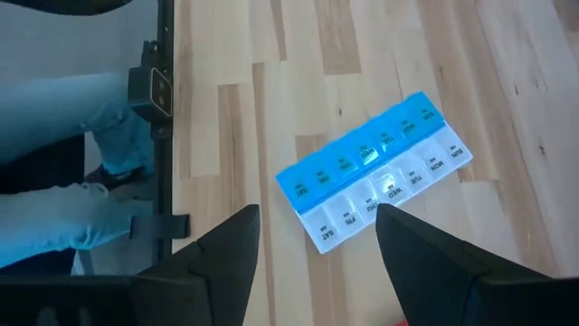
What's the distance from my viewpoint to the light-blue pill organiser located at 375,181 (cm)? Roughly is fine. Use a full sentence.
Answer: The distance between the lens and the light-blue pill organiser located at 375,181 is 30 centimetres.
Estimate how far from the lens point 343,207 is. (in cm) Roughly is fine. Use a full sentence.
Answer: The distance from the camera to point 343,207 is 29 centimetres.
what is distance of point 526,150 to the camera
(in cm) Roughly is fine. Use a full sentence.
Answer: The camera sees point 526,150 at a depth of 33 centimetres.
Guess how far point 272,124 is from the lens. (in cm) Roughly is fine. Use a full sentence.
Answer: Seen from the camera, point 272,124 lies at a depth of 35 centimetres.
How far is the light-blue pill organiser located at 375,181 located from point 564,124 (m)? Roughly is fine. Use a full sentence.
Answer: The distance separating the light-blue pill organiser located at 375,181 and point 564,124 is roughly 0.25 metres.
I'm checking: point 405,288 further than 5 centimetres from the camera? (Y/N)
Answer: Y
